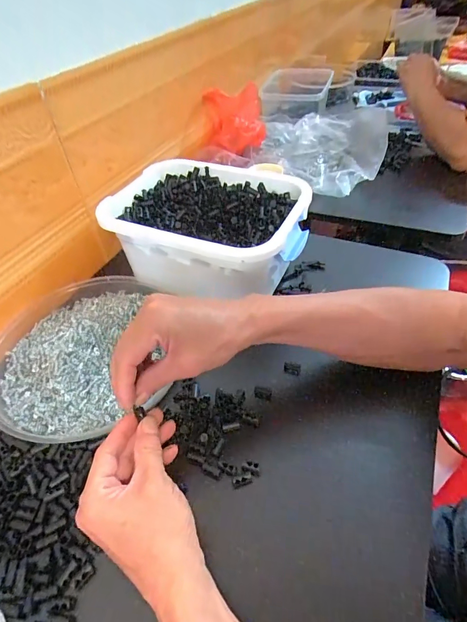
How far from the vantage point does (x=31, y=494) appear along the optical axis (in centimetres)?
33.3

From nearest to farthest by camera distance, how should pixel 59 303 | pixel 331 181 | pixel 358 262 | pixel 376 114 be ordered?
pixel 59 303
pixel 358 262
pixel 331 181
pixel 376 114

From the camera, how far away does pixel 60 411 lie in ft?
1.254

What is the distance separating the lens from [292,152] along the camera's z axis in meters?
0.762

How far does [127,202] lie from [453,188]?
28.26 inches

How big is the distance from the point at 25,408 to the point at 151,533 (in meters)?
0.223

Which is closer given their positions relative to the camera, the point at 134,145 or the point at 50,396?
the point at 50,396

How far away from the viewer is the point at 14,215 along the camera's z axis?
42.6 centimetres

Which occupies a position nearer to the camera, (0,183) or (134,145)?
(0,183)

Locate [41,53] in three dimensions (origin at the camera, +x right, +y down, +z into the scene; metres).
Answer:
(-0.644, -0.864, 1.211)

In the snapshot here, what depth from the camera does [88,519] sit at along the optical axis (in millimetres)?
259

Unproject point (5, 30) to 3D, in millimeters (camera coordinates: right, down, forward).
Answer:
(-708, -870, 1119)

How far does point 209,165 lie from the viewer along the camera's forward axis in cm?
53.9

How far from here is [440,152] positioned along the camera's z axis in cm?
76.3

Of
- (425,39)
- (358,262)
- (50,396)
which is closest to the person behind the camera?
(50,396)

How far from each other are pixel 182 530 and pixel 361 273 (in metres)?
0.431

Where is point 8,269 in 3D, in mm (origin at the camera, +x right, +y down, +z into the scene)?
(-271, -50, 434)

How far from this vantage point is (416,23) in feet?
6.644

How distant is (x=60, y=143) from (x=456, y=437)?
2.702ft

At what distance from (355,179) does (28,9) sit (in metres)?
1.032

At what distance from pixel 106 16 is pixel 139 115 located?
2.180ft

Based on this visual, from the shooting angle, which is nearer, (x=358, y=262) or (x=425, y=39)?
(x=358, y=262)

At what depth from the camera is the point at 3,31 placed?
1122 millimetres
